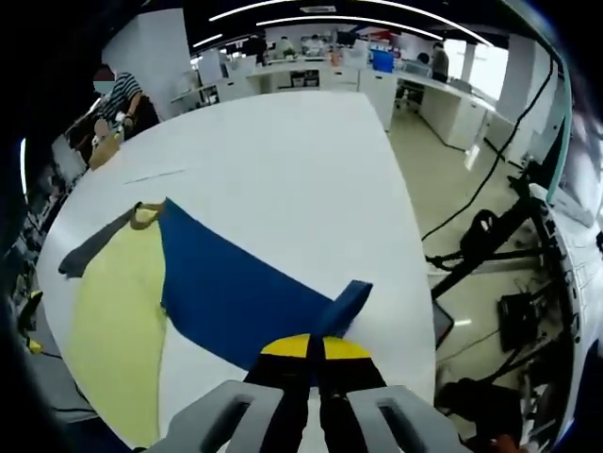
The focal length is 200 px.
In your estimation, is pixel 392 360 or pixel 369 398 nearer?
pixel 369 398

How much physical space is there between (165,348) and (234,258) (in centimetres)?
15.4

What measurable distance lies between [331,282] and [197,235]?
0.203 m

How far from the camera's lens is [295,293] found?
21.2cm

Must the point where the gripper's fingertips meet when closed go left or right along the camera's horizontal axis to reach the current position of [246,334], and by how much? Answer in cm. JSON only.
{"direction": "left", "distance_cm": 7.8}

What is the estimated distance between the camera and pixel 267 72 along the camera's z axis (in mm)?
1562

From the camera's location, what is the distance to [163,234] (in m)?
0.263

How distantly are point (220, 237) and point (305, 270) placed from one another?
13.2 cm

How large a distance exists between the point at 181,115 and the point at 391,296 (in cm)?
122.4

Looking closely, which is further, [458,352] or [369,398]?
[458,352]

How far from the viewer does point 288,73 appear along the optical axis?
3.231 metres

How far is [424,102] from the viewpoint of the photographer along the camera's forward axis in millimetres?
2111

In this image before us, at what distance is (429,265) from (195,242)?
3.803ft

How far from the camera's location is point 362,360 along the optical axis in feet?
0.252

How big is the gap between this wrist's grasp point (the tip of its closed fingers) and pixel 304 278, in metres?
0.097

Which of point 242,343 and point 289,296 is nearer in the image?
point 242,343

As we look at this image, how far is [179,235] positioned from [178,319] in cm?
13.4

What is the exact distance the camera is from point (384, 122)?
1874 mm

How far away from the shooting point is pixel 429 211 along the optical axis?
1.293 meters

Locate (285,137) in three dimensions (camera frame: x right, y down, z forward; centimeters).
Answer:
(-5.9, -24.4, 41.9)

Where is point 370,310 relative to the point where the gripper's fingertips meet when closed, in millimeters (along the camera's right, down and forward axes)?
(52, 17, 69)

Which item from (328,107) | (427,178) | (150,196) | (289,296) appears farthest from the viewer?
(427,178)

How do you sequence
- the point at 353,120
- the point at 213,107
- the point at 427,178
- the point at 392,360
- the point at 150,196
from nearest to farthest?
the point at 392,360, the point at 150,196, the point at 353,120, the point at 213,107, the point at 427,178

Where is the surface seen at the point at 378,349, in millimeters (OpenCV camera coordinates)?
(67, 108, 172)

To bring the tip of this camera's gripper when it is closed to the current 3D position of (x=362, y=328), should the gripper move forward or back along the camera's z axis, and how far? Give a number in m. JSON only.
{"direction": "forward", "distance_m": 0.058}

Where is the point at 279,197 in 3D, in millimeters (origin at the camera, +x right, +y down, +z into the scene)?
(-49, -68, 299)

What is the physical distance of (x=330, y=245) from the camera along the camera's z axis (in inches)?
9.67
